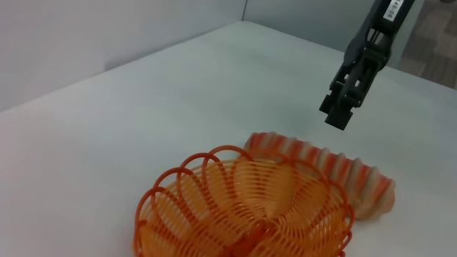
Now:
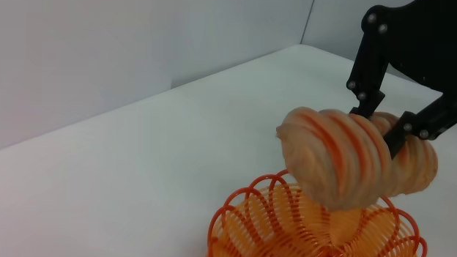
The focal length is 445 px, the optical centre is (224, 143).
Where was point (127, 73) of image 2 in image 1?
[54, 57]
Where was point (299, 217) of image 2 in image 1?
[235, 193]
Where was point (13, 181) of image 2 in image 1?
out of view
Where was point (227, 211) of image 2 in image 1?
[157, 193]
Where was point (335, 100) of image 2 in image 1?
[274, 76]
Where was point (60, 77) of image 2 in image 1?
out of view
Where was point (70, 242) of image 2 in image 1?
out of view
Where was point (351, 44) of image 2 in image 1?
[290, 19]
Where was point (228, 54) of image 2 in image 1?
[165, 34]
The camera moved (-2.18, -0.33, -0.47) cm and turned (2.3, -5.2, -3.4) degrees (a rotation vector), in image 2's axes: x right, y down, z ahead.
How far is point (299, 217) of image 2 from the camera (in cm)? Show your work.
In image 1: (235, 193)
Lens distortion: small
Without the rotation = (235, 193) rotated by (-2.3, 5.2, 3.4) degrees = (272, 213)
Disparity in x = 272 - 299 = -27 px
Pixels from centre = 272 - 224 = 48 px
Depth = (focal length * move right - pixels from centre * move ahead) / disparity = (445 * (-2.18) - 48 * (-0.47)) / (-27) = (-970.1 - (-22.56)) / (-27) = -947.54 / (-27) = 35.1 cm
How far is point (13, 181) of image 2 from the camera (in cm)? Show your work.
In image 1: out of view, so can't triangulate
Depth by eye: about 36.1 cm
